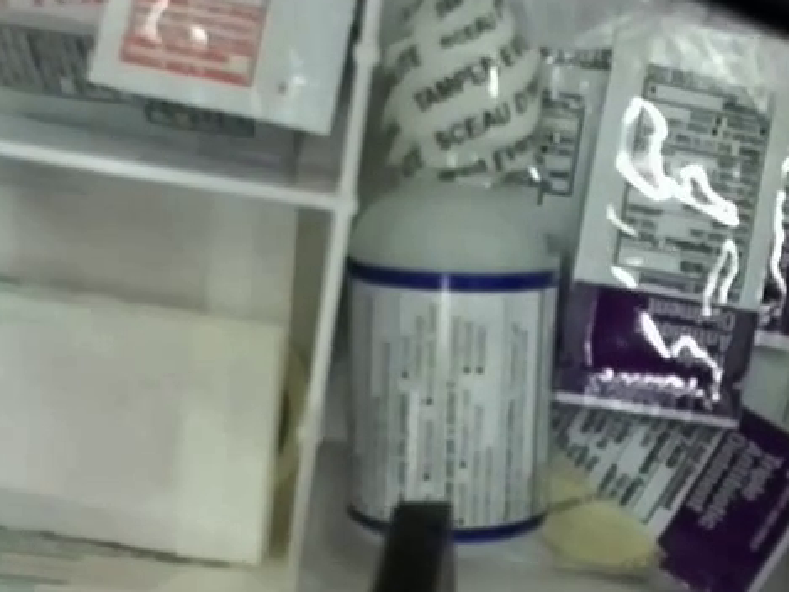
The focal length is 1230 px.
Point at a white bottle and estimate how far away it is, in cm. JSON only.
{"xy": [450, 251], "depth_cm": 19.1}
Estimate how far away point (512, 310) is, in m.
0.19
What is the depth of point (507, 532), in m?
0.21
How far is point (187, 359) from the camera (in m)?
0.20
